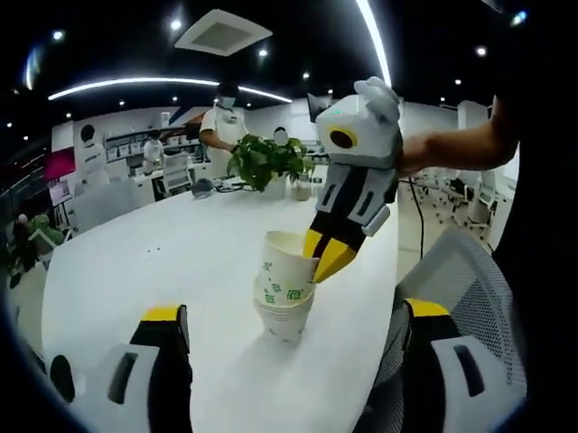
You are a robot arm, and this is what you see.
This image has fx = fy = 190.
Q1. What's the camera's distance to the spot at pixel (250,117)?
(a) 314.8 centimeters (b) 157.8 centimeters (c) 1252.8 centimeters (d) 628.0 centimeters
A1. (d) 628.0 centimeters

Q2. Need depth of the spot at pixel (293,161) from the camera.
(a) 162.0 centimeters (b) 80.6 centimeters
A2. (b) 80.6 centimeters

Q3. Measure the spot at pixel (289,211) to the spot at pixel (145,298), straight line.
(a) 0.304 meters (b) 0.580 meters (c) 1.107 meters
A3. (b) 0.580 meters

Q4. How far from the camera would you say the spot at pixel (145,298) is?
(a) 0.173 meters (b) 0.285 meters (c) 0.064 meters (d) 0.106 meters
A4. (b) 0.285 meters

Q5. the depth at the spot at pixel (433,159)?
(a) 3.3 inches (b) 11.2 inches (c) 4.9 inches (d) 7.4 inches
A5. (d) 7.4 inches

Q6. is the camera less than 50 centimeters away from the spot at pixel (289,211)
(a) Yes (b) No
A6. (b) No

